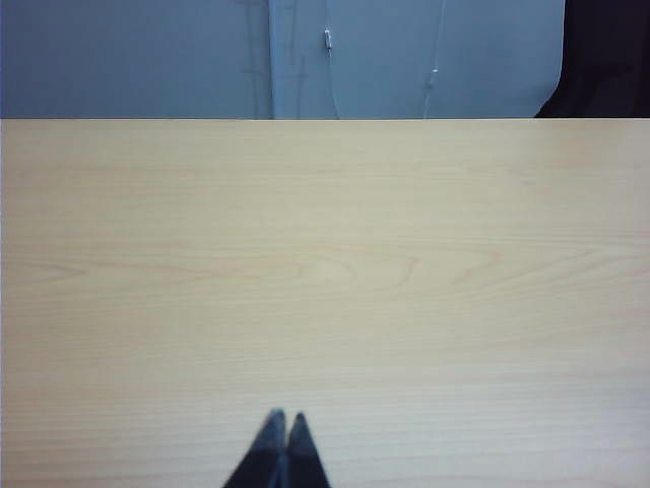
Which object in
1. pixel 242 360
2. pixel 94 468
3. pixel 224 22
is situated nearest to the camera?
pixel 94 468

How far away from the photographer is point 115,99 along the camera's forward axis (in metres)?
1.233

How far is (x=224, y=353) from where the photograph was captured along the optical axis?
0.998ft

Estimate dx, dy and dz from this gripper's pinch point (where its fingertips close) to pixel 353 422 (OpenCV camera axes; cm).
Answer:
(2.1, 6.2, 16.7)

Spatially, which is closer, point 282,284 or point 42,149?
point 282,284

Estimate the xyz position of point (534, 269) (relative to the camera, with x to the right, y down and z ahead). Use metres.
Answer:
(0.169, 0.021, 0.388)

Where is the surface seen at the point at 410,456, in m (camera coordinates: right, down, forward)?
(0.041, 0.111, 0.244)

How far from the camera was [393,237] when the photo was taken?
42.8 centimetres

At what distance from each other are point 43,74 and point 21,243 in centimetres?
100.9

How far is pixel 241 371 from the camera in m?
0.291

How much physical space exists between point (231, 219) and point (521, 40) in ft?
3.522

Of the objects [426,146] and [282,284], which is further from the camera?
[426,146]

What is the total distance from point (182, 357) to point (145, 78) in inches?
43.83

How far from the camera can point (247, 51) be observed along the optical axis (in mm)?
1192

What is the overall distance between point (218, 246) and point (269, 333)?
0.405ft

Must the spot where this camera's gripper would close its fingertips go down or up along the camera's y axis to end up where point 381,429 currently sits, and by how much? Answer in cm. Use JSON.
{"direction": "down", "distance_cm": 6.5}

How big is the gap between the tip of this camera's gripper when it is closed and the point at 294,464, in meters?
0.014

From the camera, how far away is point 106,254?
0.398 m

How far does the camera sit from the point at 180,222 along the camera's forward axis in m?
0.446

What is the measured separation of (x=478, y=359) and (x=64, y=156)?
53.8 cm

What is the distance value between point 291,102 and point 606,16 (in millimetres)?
742

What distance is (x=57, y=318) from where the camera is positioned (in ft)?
1.083

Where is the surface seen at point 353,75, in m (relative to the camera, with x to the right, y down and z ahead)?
(0.054, -0.452, 1.232)

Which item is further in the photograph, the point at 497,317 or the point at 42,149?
the point at 42,149

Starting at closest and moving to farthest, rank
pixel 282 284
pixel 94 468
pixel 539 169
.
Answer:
pixel 94 468 < pixel 282 284 < pixel 539 169

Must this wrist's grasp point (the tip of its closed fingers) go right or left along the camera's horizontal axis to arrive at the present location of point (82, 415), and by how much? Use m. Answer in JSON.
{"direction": "left", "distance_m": 0.133}

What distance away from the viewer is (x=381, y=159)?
588mm
